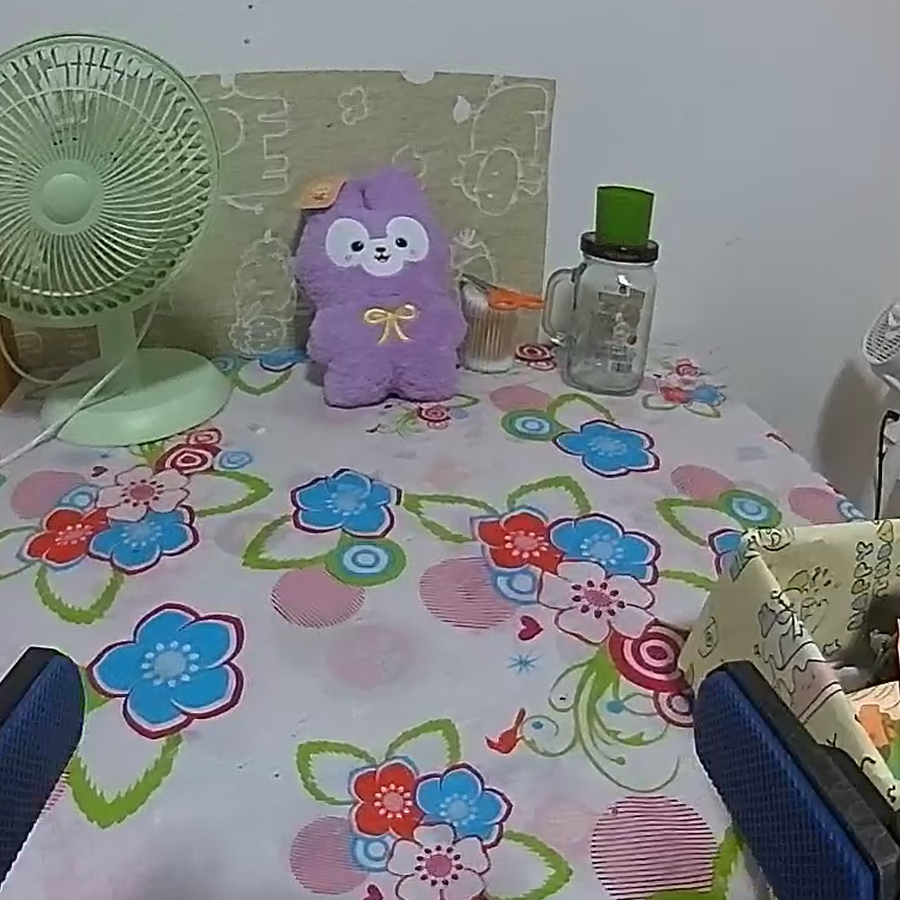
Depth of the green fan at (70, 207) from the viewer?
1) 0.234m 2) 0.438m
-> 2
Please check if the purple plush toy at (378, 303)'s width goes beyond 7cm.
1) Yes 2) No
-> 1
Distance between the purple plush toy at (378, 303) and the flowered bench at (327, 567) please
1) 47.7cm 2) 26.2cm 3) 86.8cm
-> 2
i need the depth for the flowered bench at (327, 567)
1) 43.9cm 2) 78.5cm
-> 1
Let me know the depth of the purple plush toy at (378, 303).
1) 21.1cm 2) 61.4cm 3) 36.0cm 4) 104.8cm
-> 2
